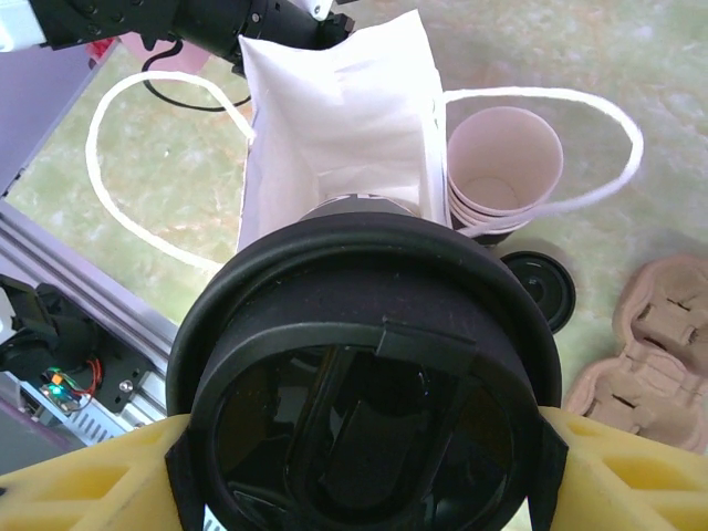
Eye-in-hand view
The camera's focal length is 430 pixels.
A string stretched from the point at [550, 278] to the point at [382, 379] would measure 37.8 cm.
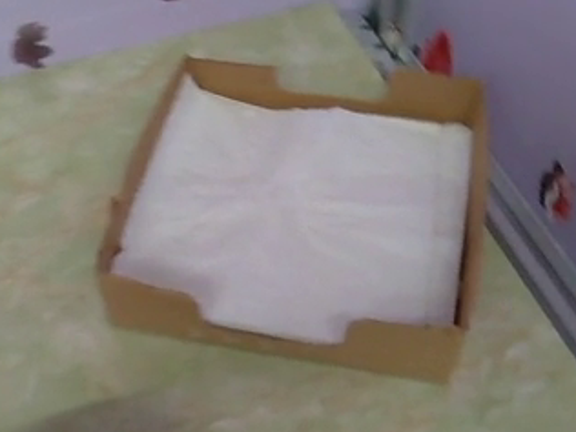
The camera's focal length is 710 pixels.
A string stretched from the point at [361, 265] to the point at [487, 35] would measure 23.0 cm.
